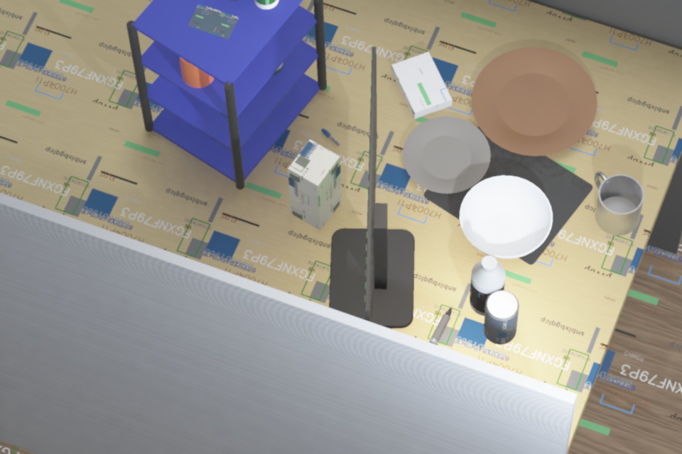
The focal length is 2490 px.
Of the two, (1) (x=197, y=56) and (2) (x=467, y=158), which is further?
(2) (x=467, y=158)

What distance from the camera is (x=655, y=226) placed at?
6012 millimetres

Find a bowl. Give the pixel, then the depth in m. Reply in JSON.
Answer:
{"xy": [506, 217], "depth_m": 5.091}

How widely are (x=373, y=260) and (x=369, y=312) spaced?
1.251 feet

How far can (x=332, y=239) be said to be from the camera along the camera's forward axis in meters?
5.070

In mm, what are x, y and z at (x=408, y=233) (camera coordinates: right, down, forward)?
(138, 14, 5073)

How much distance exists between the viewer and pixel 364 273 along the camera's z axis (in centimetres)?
503.4

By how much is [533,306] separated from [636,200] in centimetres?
31.1

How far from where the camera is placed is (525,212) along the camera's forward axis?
16.694ft

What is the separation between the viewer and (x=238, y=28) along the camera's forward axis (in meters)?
4.834

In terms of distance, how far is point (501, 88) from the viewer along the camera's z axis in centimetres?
522.9

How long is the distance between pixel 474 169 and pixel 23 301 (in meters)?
0.961

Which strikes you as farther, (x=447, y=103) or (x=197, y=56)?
(x=447, y=103)

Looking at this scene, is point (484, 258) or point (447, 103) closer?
point (484, 258)

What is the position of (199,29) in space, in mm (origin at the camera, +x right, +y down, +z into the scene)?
(-275, -384, 4833)

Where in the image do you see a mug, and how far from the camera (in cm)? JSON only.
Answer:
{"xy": [618, 203], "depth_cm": 510.2}

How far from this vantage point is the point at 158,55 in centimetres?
496.5

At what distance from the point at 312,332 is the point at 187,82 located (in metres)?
0.621

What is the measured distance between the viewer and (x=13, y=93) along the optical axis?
17.228ft
